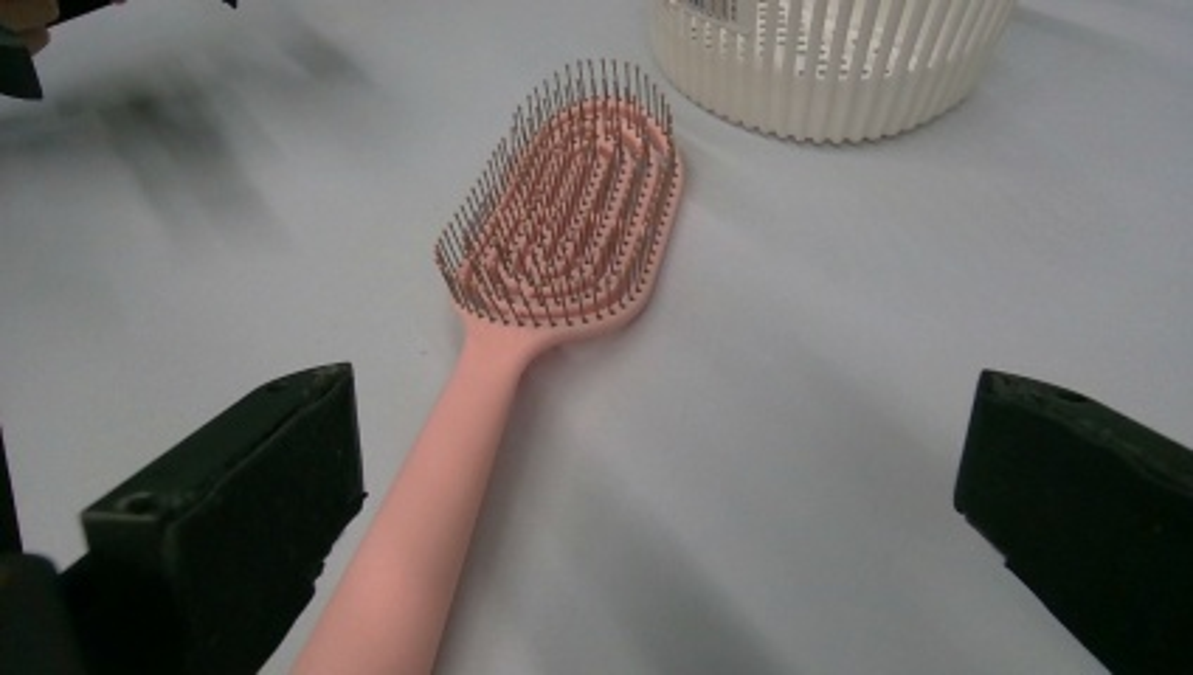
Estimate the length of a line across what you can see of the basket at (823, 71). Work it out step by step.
Actual size ~ 12.3 cm
Edges: (665, 71), (980, 71)
Size in the image = 980 - 665 = 315 px
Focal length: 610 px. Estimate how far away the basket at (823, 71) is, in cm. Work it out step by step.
Depth = focal length * actual size / size in the image = 610 * 12.3 / 315 = 23.8 cm
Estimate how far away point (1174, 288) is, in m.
0.19
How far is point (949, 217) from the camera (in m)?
0.22
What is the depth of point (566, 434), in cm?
18.6
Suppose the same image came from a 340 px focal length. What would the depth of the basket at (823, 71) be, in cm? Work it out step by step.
Depth = focal length * actual size / size in the image = 340 * 12.3 / 315 = 13.3 cm
